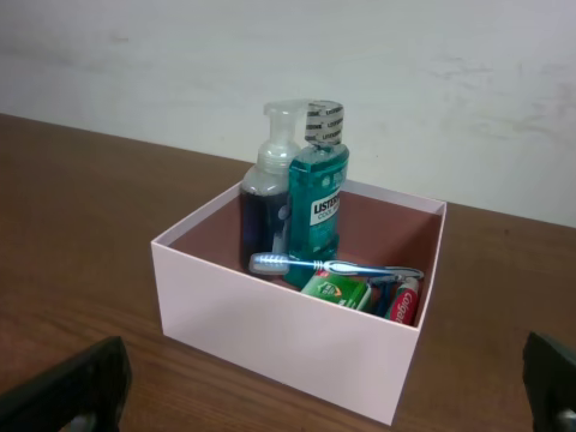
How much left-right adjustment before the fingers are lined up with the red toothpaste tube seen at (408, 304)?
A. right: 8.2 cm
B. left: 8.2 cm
A
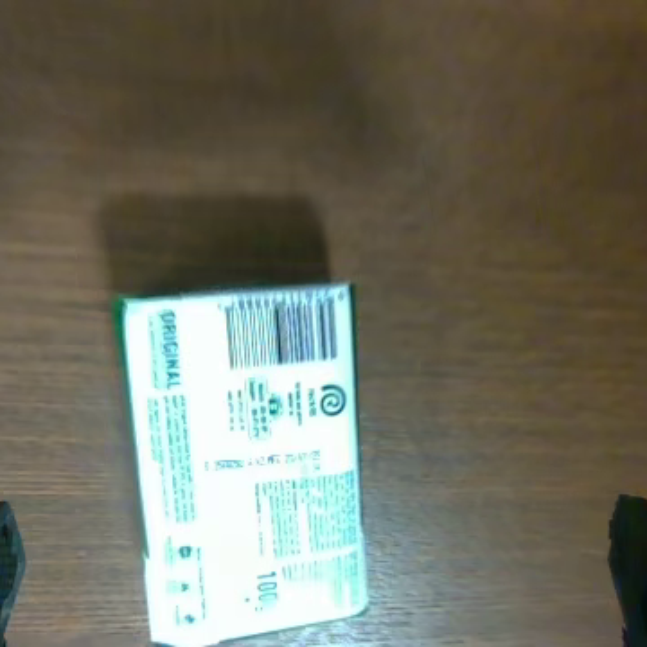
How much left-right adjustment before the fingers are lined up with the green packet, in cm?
Left: 1.2 cm.
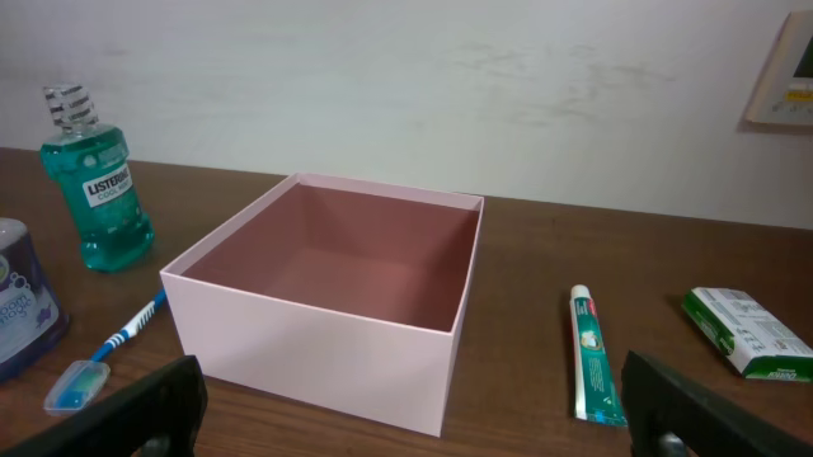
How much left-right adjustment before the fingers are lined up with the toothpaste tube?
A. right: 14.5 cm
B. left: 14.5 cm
A
